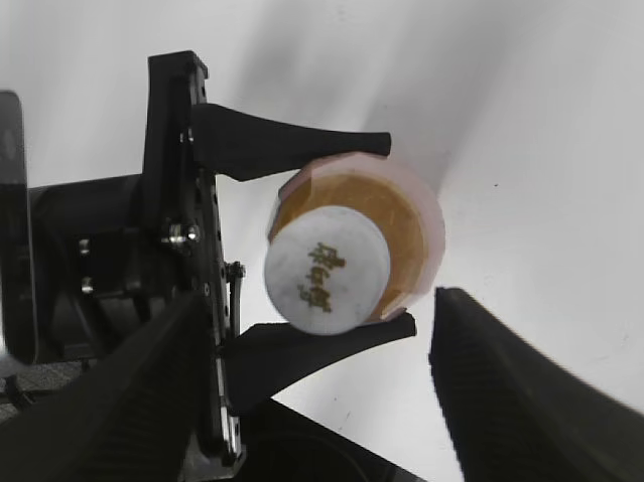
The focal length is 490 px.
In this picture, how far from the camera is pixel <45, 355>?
~176 millimeters
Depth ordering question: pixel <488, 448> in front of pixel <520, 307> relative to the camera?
Yep
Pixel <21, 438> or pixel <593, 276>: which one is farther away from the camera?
Pixel <593, 276>
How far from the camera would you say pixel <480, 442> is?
~93 millimeters
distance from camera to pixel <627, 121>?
~295 millimeters
